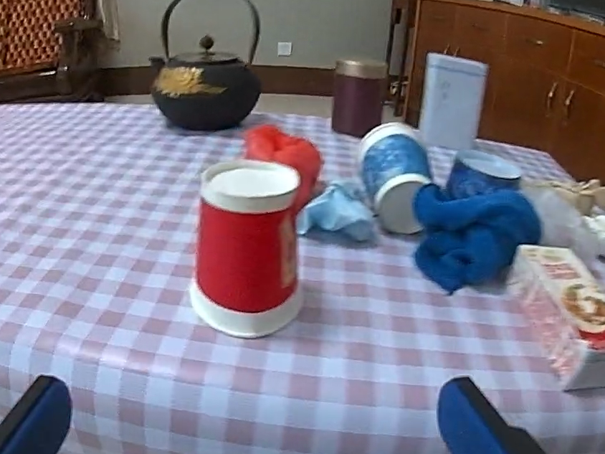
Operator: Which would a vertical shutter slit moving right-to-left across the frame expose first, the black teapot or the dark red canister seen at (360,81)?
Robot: the dark red canister
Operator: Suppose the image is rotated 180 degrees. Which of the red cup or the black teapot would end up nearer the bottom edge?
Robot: the black teapot
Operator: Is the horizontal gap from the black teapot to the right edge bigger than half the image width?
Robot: yes
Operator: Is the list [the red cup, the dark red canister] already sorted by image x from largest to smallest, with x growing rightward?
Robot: no
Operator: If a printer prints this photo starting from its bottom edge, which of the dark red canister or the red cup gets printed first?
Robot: the red cup
